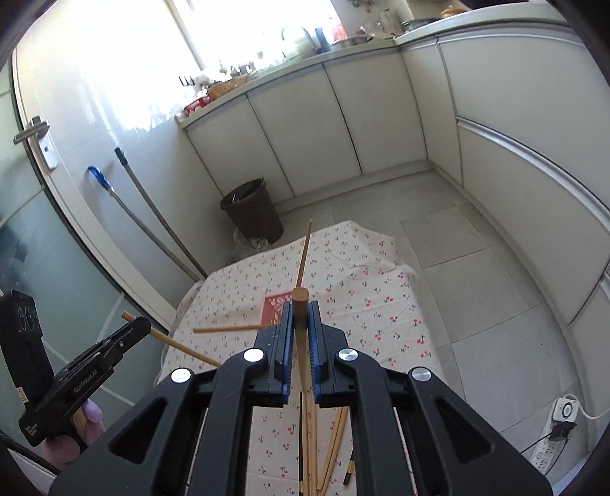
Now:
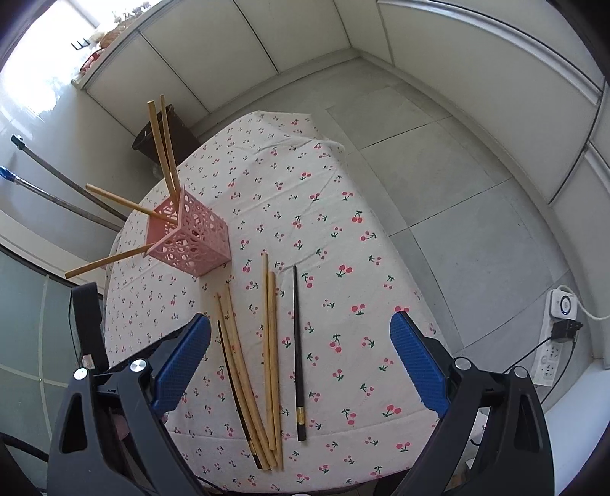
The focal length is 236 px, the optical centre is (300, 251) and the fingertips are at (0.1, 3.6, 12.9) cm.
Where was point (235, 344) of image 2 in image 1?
[312, 411]
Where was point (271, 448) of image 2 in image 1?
[318, 488]
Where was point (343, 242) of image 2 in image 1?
[408, 356]
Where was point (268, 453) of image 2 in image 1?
[314, 492]
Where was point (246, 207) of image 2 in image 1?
[338, 312]
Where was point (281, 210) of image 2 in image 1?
[367, 322]
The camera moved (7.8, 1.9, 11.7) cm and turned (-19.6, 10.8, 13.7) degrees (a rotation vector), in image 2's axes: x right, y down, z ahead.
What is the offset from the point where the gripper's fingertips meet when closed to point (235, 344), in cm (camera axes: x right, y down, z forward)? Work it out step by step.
Same point in image 1: (312, 411)
Lens distortion: too large to triangulate
Estimated depth ~ 26.0 cm
Right of the camera ~ -7.8 cm
Down from the camera ~ 11.1 cm
From the fingertips = (right, down, depth) - fingertips = (-7.8, 11.1, 26.0) - (0.1, 3.6, 12.9) = (-7.9, 7.5, 13.1) cm
Is that point where the fingertips would close? no
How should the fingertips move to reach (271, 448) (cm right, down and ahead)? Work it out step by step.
Same point in image 1: (318, 488)
Lens distortion: too large to triangulate
Estimated depth ~ 19.0 cm
Right of the camera ~ -3.2 cm
Down from the camera ~ 21.5 cm
From the fingertips = (right, down, depth) - fingertips = (-3.2, 21.5, 19.0) - (0.1, 3.6, 12.9) = (-3.3, 17.9, 6.1) cm
Is that point where the fingertips would close? no
